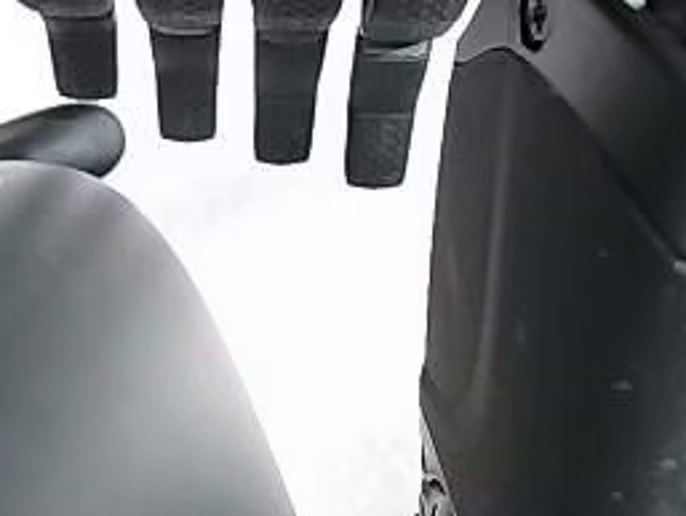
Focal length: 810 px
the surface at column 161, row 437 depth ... 0.11 m.
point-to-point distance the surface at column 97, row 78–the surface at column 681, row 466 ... 0.11 m.
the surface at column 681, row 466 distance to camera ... 0.07 m.
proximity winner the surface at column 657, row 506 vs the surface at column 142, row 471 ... The surface at column 657, row 506.
